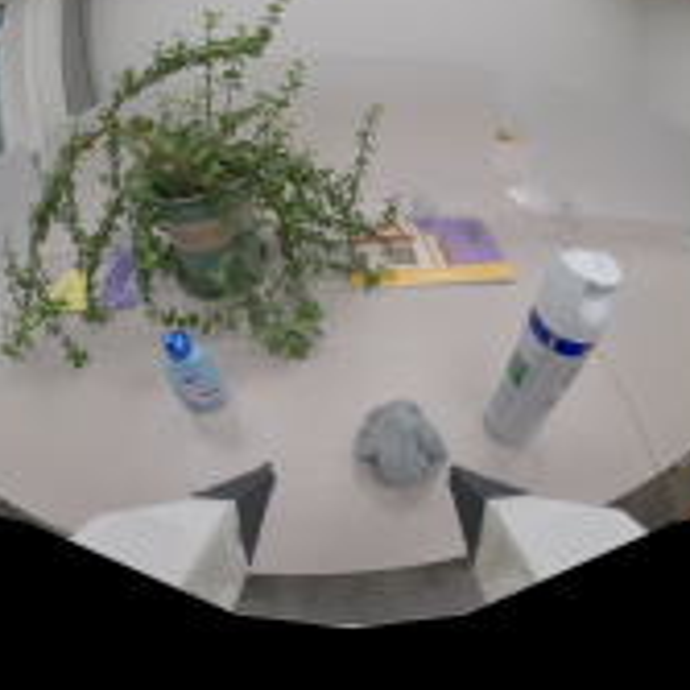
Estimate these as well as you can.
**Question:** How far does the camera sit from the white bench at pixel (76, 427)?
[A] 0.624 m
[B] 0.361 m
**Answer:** B

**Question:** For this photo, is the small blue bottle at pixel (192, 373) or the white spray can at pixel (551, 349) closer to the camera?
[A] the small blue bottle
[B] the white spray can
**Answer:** B

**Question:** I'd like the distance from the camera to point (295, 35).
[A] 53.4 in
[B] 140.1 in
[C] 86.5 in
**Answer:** A

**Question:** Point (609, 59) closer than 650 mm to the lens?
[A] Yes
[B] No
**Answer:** B

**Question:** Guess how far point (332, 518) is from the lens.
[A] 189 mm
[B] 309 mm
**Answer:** B

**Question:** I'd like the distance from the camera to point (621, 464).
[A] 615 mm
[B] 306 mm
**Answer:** B

